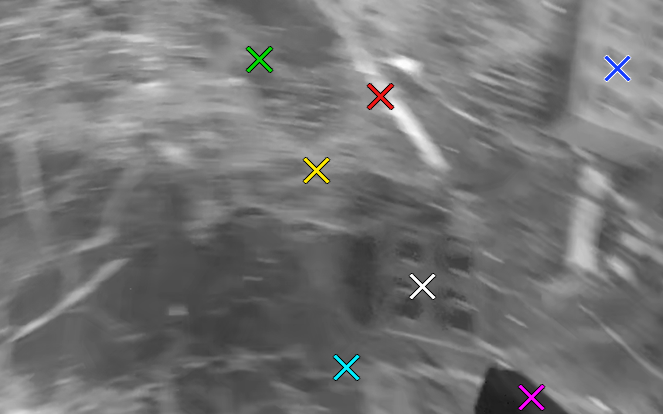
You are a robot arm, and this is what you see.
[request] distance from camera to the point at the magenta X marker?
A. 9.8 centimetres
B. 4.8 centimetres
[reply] A
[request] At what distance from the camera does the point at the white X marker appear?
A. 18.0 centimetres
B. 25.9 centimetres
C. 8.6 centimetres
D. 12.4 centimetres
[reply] A
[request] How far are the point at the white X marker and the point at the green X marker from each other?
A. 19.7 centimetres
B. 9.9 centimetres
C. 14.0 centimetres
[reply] B
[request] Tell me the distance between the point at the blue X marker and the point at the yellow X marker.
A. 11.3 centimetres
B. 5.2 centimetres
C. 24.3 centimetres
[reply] A
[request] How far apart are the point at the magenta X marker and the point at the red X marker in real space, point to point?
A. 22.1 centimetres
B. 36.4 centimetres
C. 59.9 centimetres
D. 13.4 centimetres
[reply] D
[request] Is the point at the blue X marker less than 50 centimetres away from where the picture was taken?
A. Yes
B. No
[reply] A
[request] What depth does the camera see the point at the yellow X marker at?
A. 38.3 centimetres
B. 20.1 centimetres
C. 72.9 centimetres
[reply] B
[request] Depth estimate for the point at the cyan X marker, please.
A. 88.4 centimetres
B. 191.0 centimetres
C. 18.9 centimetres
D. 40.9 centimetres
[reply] C
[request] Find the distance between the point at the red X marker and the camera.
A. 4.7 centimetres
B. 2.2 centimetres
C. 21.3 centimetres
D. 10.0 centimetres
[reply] C
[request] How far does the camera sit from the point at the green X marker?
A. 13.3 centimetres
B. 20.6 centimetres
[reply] B
